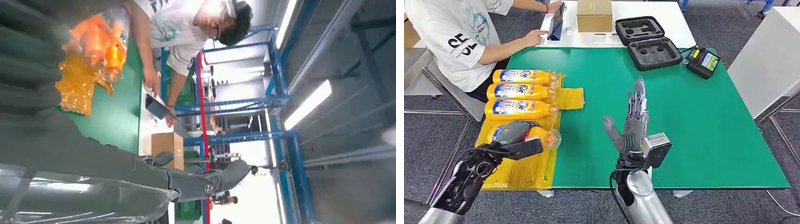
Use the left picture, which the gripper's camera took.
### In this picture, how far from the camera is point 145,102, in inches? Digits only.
41.6

